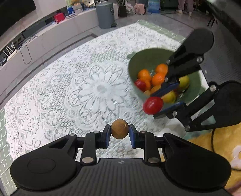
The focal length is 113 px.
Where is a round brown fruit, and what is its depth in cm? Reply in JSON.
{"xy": [120, 130], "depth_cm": 14.7}
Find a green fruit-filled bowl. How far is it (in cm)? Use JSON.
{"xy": [144, 57], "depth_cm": 31.3}
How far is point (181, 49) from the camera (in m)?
0.125
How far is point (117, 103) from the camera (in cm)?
30.9
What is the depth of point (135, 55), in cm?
28.9
